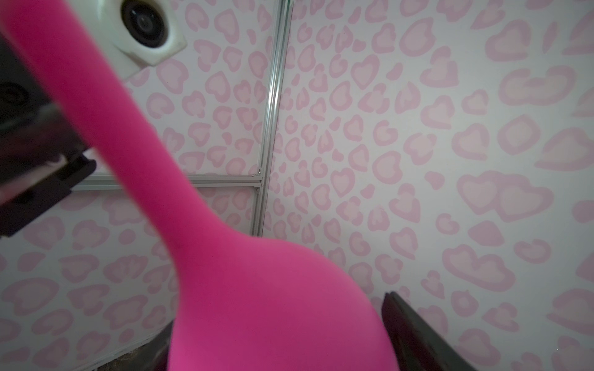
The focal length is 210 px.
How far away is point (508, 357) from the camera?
0.355m

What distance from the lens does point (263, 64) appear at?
2.199 feet

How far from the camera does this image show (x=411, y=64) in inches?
17.85

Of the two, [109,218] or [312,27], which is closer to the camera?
[109,218]

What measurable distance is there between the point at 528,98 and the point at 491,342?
398 mm

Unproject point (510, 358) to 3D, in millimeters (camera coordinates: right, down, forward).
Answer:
(368, 275, 353)

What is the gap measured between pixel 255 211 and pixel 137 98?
452 mm

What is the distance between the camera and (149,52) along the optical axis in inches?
4.80

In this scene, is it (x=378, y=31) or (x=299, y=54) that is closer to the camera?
(x=378, y=31)

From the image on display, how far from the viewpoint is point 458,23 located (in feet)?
1.312

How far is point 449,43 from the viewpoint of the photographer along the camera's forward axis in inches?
16.12

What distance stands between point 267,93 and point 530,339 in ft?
2.625

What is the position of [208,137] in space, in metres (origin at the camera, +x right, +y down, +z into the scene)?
(-0.249, -0.133, 0.595)

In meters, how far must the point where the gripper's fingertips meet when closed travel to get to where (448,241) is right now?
0.443

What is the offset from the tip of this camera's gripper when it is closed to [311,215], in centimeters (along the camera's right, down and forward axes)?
(5.0, 3.3, 53.7)

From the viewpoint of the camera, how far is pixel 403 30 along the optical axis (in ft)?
1.520

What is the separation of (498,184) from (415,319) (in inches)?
17.07

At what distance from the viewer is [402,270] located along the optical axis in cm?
46.5

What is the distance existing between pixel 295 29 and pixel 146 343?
959 mm

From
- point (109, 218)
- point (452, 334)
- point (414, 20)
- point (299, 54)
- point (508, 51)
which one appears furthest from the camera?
point (299, 54)

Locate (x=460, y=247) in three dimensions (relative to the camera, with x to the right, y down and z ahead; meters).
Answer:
(0.319, 0.110, 0.399)

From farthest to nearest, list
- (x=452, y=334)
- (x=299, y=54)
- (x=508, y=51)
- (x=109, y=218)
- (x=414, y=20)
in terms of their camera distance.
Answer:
(x=299, y=54) > (x=109, y=218) > (x=414, y=20) > (x=452, y=334) > (x=508, y=51)

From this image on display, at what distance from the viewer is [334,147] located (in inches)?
22.83

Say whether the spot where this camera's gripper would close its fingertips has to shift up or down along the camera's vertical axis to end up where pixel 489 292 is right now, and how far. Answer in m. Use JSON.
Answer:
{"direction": "down", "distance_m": 0.127}

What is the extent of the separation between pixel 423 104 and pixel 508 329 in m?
0.413

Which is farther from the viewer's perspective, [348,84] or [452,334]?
[348,84]

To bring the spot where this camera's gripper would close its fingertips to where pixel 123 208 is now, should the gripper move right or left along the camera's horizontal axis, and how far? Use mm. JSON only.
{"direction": "left", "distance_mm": 405}
